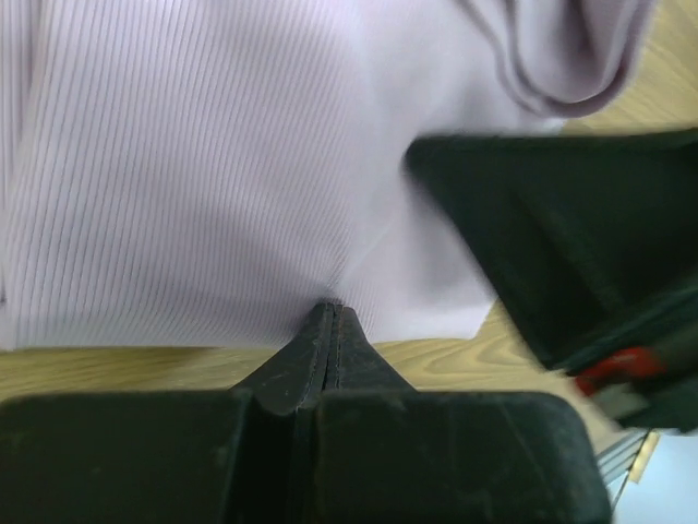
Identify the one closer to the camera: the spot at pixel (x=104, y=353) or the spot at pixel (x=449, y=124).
The spot at pixel (x=104, y=353).
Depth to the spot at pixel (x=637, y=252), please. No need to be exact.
101mm.
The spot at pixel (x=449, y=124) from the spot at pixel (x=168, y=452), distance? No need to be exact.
140mm.
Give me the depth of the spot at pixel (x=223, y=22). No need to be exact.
98mm.
